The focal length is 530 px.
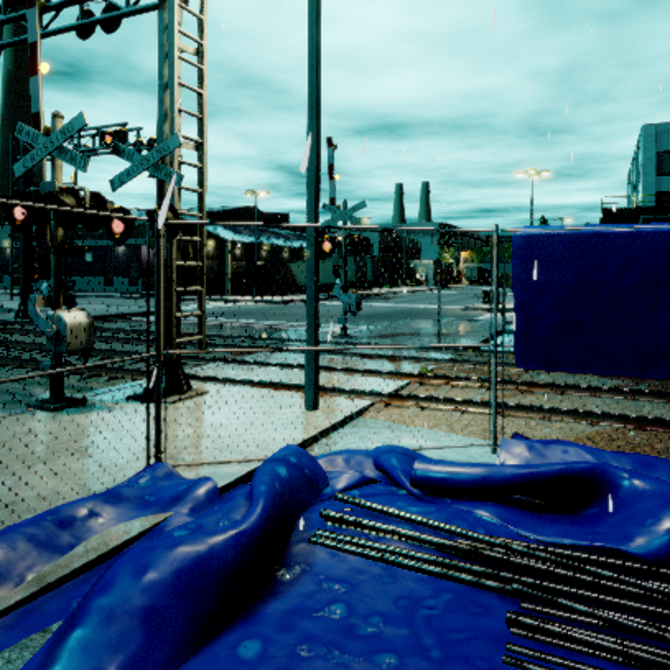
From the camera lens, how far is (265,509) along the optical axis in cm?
466

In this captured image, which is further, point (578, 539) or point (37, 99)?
point (37, 99)

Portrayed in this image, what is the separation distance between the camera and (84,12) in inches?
462

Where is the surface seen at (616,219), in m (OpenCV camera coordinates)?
(27.14, -11.16, 48.14)

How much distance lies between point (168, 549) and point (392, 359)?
35.4 feet

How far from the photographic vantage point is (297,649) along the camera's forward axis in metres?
3.73

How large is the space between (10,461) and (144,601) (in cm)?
435

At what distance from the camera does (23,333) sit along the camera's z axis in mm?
21608

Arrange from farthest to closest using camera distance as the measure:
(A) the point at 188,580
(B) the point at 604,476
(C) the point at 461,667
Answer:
(B) the point at 604,476 > (A) the point at 188,580 > (C) the point at 461,667

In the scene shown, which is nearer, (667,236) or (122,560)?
(122,560)

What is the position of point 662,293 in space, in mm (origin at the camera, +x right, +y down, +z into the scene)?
(4020, -515, 6186)

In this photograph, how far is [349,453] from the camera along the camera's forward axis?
694 centimetres

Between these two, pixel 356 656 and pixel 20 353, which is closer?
pixel 356 656

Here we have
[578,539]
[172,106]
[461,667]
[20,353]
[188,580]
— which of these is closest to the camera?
[461,667]

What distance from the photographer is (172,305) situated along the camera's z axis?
9747mm

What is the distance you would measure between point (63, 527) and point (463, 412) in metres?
6.36

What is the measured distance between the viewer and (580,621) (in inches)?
155

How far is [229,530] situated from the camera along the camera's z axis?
14.2ft

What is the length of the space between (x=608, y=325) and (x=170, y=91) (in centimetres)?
823

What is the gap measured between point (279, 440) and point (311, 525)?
8.77 ft

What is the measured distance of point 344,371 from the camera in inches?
500

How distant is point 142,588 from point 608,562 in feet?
11.9

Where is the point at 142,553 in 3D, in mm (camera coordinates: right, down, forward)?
(-1362, 1538, 4062)
